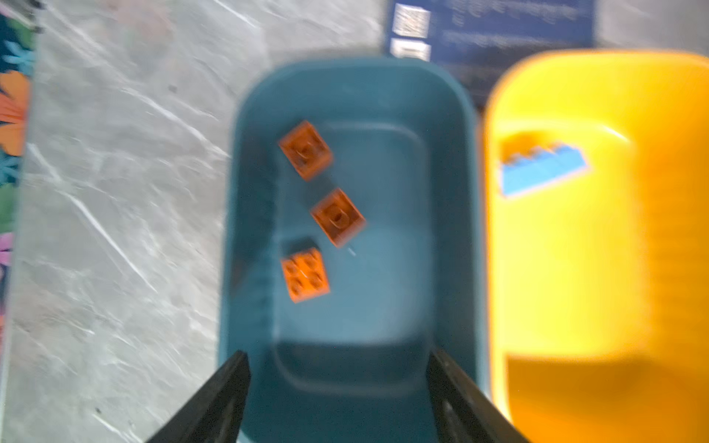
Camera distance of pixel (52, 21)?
The depth is 28.4 centimeters.
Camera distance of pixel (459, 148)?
The depth is 17.1 centimeters.
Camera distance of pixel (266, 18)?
The depth is 25.9 centimeters.
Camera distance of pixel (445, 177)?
The depth is 19.2 centimeters.
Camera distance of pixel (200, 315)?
The depth is 22.5 centimeters.
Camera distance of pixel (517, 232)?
The depth is 20.8 centimeters.
